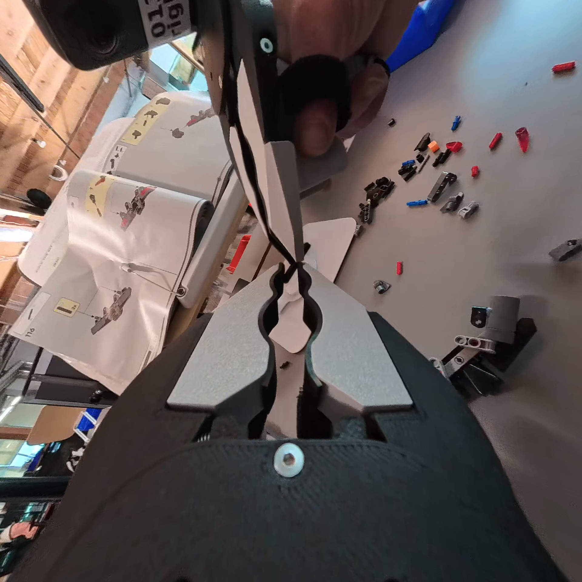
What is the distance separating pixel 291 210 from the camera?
0.135 metres

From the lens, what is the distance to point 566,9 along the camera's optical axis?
239 mm

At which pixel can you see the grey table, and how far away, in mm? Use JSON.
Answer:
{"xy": [472, 258], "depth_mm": 218}

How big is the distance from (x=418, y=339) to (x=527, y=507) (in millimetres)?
118

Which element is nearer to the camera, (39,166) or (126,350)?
(126,350)

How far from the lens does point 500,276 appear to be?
19.6 cm

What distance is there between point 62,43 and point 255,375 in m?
0.186

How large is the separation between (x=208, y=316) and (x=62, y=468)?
3.570 meters

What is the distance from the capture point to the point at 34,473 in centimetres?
375.9

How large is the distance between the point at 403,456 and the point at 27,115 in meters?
6.156

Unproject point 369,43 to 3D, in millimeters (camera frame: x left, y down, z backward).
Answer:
(-47, -148, -146)

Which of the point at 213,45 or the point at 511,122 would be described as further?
the point at 511,122

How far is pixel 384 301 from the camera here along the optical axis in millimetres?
273

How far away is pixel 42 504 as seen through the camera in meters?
3.973

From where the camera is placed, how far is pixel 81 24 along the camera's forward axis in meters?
0.118

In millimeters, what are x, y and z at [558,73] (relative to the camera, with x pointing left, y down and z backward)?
(-243, -198, -222)

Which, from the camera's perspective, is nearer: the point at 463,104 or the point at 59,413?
the point at 463,104

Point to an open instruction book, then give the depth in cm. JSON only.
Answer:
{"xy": [104, 252], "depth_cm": 31.1}

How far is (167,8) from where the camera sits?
136 millimetres
